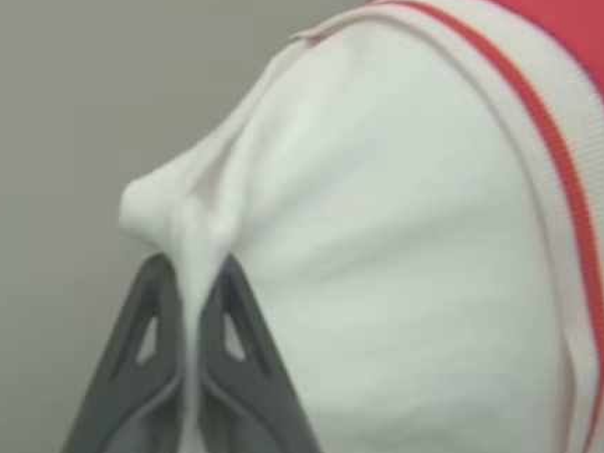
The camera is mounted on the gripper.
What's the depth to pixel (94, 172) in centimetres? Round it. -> Around 53 cm
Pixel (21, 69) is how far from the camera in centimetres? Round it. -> Around 46 cm
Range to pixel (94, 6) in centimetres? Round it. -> Around 47 cm
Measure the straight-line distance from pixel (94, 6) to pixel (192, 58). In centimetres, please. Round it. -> Around 9 cm
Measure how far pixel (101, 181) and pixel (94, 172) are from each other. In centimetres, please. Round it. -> Around 1 cm
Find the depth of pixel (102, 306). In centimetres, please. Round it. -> Around 59 cm
